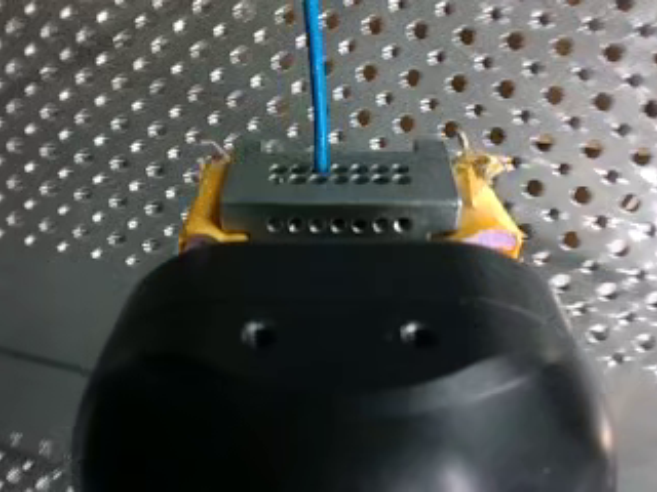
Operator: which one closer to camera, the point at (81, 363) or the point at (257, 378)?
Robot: the point at (257, 378)
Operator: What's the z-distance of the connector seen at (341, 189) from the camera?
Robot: approximately 124 millimeters
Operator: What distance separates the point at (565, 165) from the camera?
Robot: approximately 273 millimeters
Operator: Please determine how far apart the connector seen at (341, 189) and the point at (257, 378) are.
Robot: approximately 60 millimeters
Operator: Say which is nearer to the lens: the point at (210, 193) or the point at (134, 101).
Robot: the point at (210, 193)
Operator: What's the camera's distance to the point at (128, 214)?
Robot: approximately 318 millimeters
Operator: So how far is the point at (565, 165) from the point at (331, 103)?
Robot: approximately 108 millimeters
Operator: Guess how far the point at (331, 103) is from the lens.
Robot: approximately 285 millimeters
